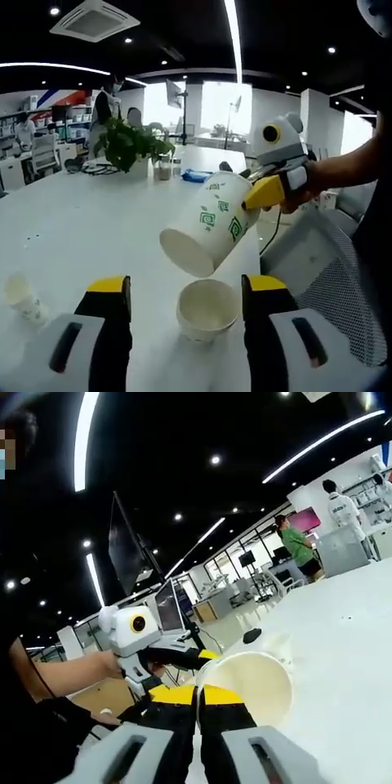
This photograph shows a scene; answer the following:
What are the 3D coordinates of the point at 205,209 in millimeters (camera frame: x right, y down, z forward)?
(7, 11, 136)

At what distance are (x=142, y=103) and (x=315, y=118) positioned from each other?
18.714ft

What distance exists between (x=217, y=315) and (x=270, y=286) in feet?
0.381

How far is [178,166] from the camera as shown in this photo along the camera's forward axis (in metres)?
0.906

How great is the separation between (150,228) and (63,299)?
30.8 cm

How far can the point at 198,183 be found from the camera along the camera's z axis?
2.712 ft

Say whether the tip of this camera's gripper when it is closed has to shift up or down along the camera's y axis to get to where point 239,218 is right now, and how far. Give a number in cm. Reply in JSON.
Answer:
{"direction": "up", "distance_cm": 3.1}

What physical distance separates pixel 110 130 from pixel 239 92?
17.610ft

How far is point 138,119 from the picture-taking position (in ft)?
7.084

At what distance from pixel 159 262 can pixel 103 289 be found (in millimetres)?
298

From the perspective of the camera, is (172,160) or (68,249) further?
(172,160)

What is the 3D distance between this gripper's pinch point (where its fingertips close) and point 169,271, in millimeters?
241

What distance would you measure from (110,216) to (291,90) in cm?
611.6

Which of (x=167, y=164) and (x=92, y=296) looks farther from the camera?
(x=167, y=164)

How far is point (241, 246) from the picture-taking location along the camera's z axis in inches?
16.80

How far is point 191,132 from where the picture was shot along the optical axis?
478.8 centimetres

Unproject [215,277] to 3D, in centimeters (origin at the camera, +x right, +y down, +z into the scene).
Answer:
(4.2, 16.9, 33.0)

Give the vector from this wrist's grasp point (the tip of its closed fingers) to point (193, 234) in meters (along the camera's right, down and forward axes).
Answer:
(0.009, -0.022, -0.004)

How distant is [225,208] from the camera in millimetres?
139

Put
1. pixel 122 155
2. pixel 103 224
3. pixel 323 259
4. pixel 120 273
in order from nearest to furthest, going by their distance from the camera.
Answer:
pixel 323 259 < pixel 120 273 < pixel 103 224 < pixel 122 155

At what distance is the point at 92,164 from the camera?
3.381 feet

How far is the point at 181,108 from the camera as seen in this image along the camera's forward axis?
2.250 m

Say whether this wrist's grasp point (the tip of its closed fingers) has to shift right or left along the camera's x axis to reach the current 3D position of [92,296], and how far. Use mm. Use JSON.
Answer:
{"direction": "left", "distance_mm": 41}

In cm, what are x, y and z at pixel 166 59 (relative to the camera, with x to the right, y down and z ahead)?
(-74.9, -388.9, 371.5)

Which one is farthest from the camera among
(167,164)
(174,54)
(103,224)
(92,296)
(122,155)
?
(174,54)

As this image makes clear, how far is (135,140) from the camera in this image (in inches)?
28.00

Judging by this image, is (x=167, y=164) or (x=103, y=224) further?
(x=167, y=164)
